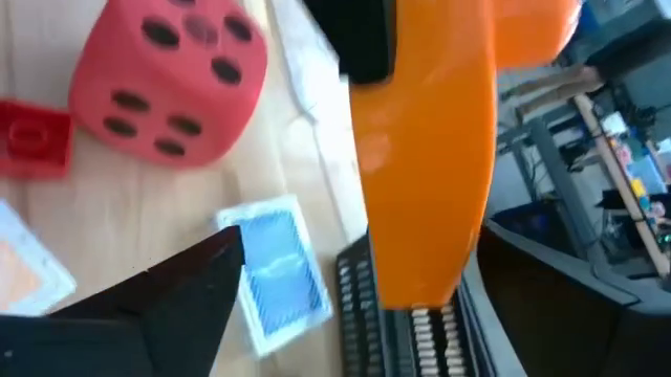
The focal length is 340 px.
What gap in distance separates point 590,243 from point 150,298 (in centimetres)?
272.5

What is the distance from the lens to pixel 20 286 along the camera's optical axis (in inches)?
5.56

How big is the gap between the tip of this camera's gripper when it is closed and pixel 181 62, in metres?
0.120

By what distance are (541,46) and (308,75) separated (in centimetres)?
28.4

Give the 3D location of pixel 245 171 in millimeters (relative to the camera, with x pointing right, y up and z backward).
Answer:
(-67, 10, -259)

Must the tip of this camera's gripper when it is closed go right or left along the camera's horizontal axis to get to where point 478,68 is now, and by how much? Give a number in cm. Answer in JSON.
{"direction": "right", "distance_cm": 2.4}

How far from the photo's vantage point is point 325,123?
34.1 cm

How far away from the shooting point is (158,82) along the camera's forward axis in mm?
154

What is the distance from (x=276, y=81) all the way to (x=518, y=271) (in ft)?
0.895

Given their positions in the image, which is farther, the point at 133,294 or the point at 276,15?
the point at 276,15

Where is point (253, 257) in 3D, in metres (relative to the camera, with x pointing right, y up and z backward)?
(-0.052, -0.047, -0.221)

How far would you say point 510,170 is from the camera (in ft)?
9.418

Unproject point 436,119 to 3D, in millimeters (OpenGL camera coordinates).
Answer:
(26, 16, -85)

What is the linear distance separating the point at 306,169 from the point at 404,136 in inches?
8.59

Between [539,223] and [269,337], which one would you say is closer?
[269,337]

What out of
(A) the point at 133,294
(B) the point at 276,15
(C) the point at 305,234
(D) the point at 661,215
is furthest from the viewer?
(D) the point at 661,215

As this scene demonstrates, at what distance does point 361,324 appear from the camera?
0.233m

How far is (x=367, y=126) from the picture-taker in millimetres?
91

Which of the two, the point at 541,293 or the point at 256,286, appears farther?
the point at 256,286

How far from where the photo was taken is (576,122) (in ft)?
7.866

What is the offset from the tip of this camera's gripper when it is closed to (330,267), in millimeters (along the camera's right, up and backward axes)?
(-13, -51, -176)

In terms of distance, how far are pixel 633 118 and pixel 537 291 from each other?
2961mm

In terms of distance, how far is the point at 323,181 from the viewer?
1.025ft

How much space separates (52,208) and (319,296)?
16.7cm

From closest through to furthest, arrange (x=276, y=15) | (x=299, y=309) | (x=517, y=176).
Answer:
1. (x=299, y=309)
2. (x=276, y=15)
3. (x=517, y=176)

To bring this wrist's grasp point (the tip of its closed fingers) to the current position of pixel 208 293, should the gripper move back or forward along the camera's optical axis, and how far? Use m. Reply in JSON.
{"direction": "back", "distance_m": 0.029}

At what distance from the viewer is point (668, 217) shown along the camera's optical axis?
1923 mm
